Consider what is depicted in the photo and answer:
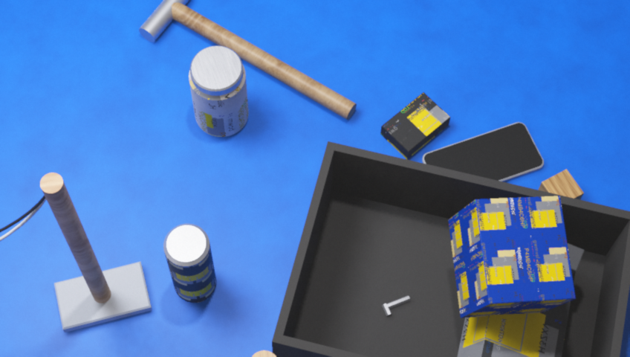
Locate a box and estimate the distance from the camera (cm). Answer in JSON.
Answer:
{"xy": [511, 256], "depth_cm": 124.6}

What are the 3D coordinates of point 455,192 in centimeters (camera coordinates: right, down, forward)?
(17.2, 1.7, 139.5)

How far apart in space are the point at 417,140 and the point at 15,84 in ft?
1.804

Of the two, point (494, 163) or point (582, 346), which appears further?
point (494, 163)

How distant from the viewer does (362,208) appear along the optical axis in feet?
4.830

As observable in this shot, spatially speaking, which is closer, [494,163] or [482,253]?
[482,253]

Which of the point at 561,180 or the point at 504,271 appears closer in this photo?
the point at 504,271

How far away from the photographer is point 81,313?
1393mm

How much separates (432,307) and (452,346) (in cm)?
5.5

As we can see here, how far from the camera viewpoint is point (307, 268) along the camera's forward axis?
1.402 meters

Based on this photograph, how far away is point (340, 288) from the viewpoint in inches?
56.08

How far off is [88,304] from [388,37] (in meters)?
0.552

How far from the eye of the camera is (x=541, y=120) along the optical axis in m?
1.536

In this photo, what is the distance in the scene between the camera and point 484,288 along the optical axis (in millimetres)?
1240

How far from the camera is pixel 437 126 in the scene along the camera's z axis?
150.1 cm

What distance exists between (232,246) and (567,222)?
1.374 feet

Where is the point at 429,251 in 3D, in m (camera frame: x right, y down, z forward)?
(0.146, 0.093, 1.448)

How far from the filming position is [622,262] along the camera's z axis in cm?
132.9

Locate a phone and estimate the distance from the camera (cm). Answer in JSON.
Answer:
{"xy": [491, 154], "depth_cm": 150.3}
